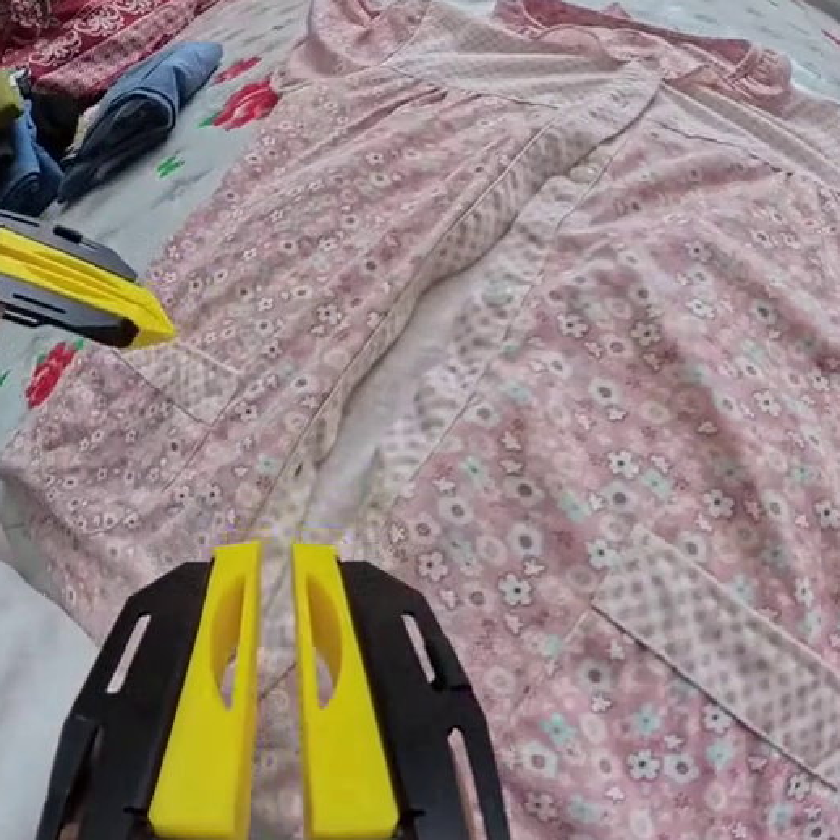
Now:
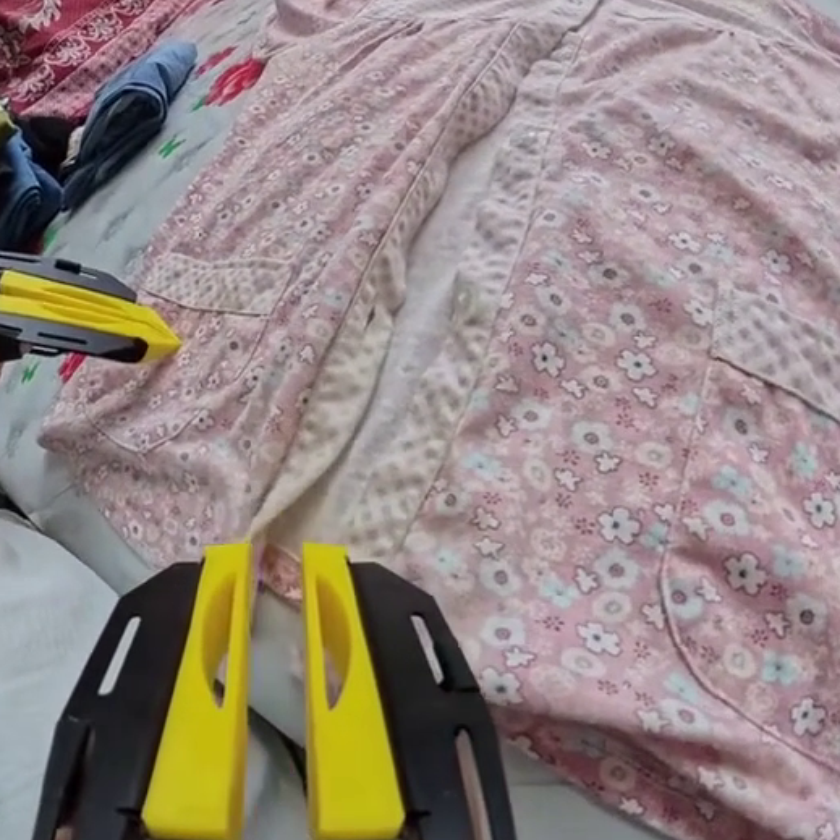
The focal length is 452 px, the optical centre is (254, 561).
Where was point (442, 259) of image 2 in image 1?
[375, 417]
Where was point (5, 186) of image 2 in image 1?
[4, 167]
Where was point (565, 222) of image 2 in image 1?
[498, 423]
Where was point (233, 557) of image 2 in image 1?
moved
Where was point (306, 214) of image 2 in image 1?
[268, 314]
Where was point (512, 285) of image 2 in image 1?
[419, 476]
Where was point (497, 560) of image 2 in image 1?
hidden
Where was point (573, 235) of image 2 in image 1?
[502, 439]
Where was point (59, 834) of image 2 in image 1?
on the gripper
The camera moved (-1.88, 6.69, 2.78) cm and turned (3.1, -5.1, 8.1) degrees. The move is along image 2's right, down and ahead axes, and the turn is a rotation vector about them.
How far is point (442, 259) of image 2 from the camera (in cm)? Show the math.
In image 1: (375, 417)
Lens distortion: too large to triangulate
Depth by eye ≈ 15.5 cm
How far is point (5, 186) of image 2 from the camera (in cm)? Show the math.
In image 1: (4, 167)
Lens distortion: too large to triangulate
Depth by eye ≈ 45.4 cm
